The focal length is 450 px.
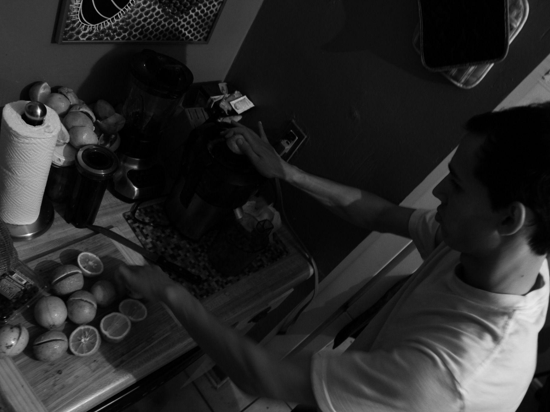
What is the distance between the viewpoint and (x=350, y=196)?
4.38 ft

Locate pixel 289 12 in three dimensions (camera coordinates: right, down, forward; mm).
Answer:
(47, -607, 1410)

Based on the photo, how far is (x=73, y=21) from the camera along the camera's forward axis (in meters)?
1.12

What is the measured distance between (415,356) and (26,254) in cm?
90

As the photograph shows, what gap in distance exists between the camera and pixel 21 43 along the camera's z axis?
1.10 m

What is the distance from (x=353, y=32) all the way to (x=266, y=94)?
382 millimetres

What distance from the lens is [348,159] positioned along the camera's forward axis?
4.55ft

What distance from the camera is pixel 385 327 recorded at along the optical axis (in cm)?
102

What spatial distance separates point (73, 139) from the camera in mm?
1143

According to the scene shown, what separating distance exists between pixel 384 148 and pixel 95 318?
0.89 metres

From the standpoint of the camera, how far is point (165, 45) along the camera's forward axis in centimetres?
138

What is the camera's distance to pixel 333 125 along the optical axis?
54.6 inches

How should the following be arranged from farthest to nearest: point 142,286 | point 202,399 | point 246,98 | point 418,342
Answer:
point 202,399
point 246,98
point 142,286
point 418,342

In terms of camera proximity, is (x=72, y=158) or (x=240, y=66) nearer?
(x=72, y=158)

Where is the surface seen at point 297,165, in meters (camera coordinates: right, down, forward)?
(0.08, -0.14, 1.52)

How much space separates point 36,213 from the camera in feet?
3.62

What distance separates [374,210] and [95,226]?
77 centimetres

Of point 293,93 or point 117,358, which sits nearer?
point 117,358

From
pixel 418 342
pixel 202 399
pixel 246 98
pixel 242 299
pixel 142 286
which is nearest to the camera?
pixel 418 342

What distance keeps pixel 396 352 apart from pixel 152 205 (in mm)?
862

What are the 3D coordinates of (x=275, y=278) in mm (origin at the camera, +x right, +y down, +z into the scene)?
(2, 230, 1438)

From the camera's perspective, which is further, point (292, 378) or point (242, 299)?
point (242, 299)

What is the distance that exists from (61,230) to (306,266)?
2.49 ft
